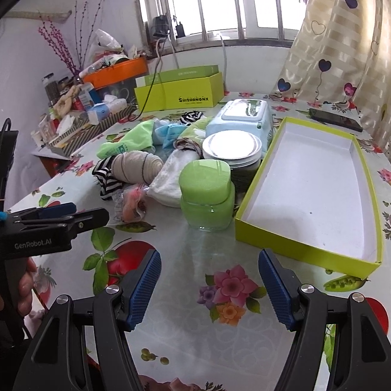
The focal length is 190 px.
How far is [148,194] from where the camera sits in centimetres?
22.2

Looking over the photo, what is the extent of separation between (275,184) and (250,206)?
58mm

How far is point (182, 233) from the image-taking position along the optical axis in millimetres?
200

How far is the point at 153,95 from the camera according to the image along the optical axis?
53.2cm

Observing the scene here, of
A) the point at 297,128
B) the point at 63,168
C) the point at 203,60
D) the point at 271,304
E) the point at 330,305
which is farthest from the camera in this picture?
the point at 203,60

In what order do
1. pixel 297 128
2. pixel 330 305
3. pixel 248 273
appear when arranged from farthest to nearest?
pixel 297 128
pixel 248 273
pixel 330 305

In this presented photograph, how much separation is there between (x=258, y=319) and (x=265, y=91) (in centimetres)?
67.7

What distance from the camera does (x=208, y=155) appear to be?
0.654ft

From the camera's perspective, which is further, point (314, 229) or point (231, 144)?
point (231, 144)

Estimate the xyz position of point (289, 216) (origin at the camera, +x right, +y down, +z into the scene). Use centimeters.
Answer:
(10.5, 2.3, 18.7)

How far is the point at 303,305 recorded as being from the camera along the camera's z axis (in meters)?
0.061

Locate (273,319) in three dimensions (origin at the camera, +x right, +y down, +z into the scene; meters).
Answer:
(0.063, 0.102, 0.118)

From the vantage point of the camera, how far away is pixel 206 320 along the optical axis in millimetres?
129

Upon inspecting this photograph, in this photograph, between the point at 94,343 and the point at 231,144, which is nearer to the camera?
the point at 94,343

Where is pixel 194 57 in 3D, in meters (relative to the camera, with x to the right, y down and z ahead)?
(-0.013, -0.542, 0.577)

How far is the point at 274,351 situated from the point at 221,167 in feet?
0.560

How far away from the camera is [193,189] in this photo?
16.0 centimetres

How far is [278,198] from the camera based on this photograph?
209 millimetres

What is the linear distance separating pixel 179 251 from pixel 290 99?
0.614m

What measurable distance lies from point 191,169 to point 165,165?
9.0cm

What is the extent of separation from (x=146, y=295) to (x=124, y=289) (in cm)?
1.4

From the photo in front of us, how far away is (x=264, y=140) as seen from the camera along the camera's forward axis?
0.238m
